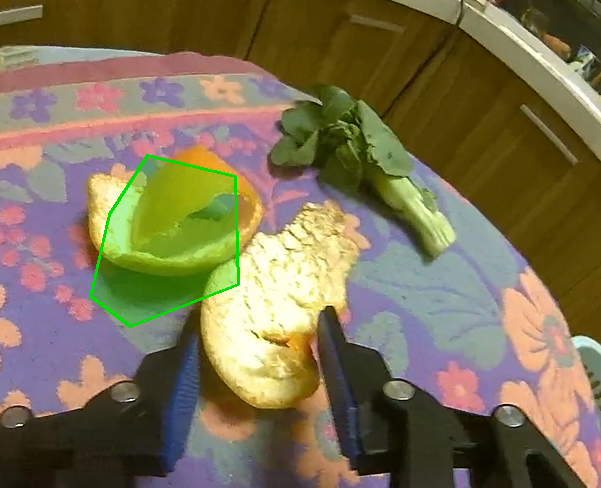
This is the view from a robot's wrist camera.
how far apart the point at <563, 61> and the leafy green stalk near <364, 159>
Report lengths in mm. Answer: 1186
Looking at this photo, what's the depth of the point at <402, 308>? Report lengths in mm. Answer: 171
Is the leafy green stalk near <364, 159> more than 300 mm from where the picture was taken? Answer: no
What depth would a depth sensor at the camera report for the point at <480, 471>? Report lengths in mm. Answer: 67
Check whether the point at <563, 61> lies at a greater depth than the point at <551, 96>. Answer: yes
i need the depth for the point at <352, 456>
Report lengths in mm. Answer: 71
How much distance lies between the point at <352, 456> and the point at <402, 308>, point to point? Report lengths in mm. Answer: 107
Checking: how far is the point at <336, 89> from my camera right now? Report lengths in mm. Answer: 188
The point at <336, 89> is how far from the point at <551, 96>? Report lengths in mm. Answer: 561
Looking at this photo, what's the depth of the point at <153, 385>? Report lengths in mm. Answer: 80
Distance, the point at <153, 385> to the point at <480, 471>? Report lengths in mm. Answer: 78
